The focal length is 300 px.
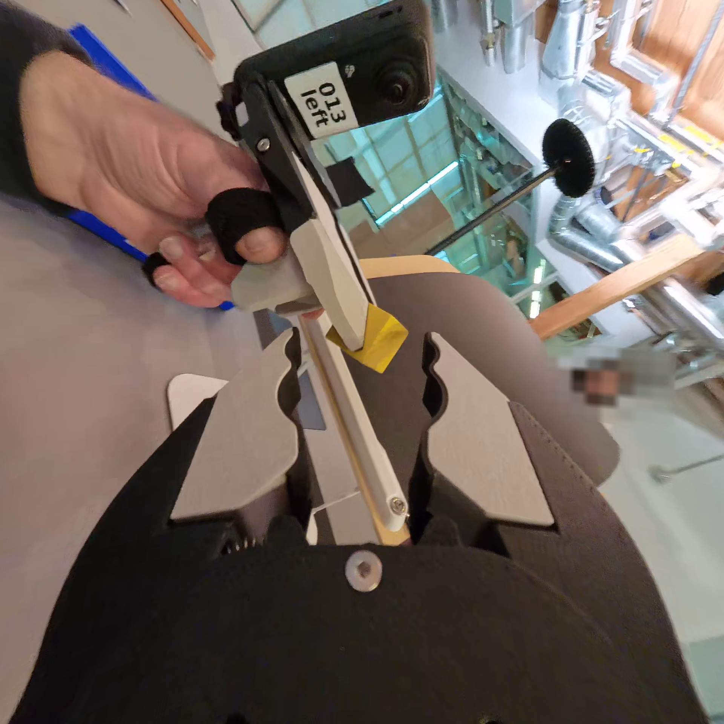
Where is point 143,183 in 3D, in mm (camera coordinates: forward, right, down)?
(151, -109, -89)

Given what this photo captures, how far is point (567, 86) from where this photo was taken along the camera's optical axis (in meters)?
2.577

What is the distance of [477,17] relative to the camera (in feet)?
11.650

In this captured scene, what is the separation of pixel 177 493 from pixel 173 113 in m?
0.180

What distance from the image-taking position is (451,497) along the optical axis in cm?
6.7

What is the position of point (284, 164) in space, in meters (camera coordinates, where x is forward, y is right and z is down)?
(0.124, -0.032, -0.080)

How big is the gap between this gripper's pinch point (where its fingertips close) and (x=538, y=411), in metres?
0.271

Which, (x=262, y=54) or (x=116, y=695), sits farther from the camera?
(x=262, y=54)

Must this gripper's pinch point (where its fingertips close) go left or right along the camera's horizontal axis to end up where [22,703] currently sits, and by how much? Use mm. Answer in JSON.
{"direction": "left", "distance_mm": 45}

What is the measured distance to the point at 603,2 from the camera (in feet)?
8.274

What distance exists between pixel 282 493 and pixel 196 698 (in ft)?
0.109

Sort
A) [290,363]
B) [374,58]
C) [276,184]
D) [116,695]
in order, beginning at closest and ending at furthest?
[116,695] → [290,363] → [276,184] → [374,58]

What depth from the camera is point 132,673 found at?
3.9 cm

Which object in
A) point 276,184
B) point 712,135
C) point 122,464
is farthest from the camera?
point 712,135

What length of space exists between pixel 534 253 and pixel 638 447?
2.731 meters

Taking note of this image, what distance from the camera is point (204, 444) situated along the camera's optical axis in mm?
76

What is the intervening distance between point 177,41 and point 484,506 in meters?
1.640

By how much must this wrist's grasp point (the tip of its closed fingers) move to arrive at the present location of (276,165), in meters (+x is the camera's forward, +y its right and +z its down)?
(-0.028, -0.036, -0.066)

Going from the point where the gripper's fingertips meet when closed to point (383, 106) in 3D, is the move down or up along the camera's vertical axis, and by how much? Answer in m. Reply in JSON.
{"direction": "up", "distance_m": 0.133}

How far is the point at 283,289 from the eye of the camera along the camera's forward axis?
138 mm

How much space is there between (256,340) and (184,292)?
1.093ft

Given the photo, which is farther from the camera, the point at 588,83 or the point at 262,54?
the point at 588,83

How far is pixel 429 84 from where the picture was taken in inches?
6.48

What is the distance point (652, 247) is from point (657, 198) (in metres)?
0.567

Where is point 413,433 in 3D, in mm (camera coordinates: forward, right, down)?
(268, 45, 63)

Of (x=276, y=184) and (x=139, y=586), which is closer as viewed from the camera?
(x=139, y=586)

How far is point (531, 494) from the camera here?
6.6 cm
